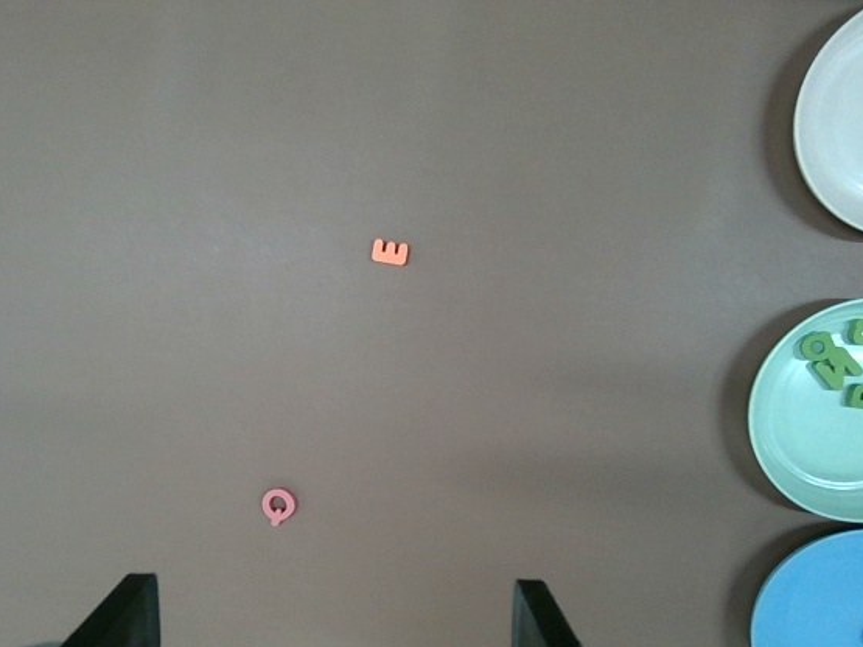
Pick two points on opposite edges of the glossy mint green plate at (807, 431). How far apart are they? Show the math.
Actual size: about 17.1 cm
Edges: (807, 319), (807, 509)
Apparent size = 509 - 319 = 190 px
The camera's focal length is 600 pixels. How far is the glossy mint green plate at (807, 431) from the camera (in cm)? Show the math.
Depth = focal length * actual size / apparent size = 600 * 17.1 / 190 = 54.0 cm
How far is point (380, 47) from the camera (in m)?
0.544
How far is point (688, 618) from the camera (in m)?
0.580
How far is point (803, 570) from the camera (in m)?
0.552
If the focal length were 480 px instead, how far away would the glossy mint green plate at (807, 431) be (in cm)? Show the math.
Depth = focal length * actual size / apparent size = 480 * 17.1 / 190 = 43.2 cm
